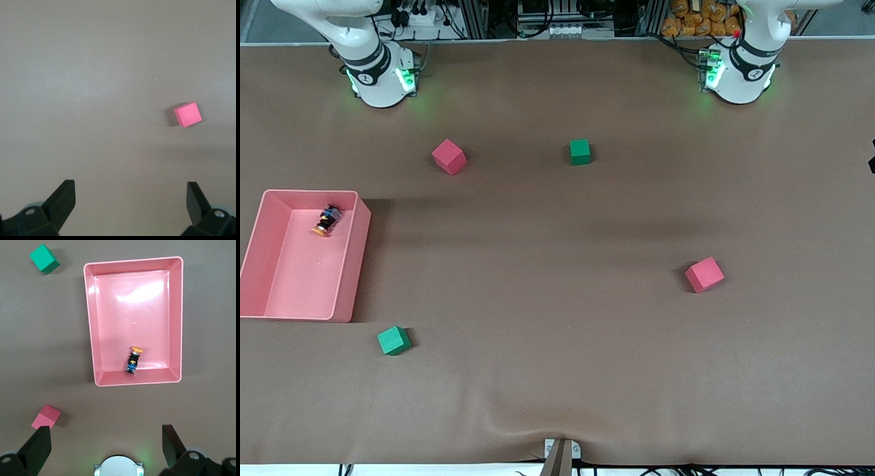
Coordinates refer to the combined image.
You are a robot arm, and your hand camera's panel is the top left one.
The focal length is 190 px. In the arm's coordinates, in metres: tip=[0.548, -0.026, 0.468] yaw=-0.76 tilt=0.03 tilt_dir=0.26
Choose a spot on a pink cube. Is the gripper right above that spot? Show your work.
Pink cube: pixel (188, 114)
Where the gripper would land: (137, 130)
Error right in the picture ≈ 0.153 m
Error up in the picture ≈ 0.051 m
Picture right, in the arm's axes = (cos(yaw), sin(yaw)) = (cos(-0.76), sin(-0.76)) = (0.725, -0.689)
Picture up, in the arm's axes = (-sin(yaw), cos(yaw)) = (0.689, 0.725)
Move = error right × picture right + error up × picture up = 0.153 × (0.725, -0.689) + 0.051 × (0.689, 0.725) = (0.146, -0.068) m
Target = tip + move = (0.548, -0.026) + (0.146, -0.068) = (0.694, -0.094) m
Distance to move = √(0.146² + (-0.068)²) = 0.161 m
Lined up (within 0.02 m)? 0.161 ≥ 0.02, so no
